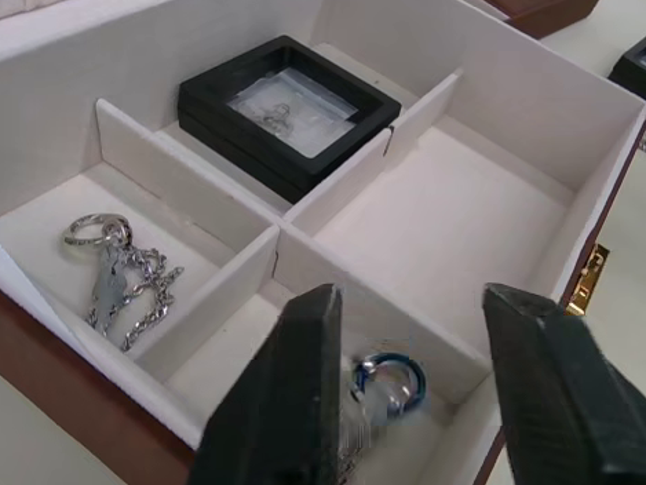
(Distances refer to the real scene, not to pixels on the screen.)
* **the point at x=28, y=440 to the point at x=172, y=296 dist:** 58 mm.
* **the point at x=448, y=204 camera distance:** 246 mm.
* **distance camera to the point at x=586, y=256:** 173 mm.
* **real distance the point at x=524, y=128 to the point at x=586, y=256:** 106 mm.
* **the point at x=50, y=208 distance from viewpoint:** 191 mm.
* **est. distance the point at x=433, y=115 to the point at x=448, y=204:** 47 mm.
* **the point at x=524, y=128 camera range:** 260 mm.
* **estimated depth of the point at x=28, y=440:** 143 mm.
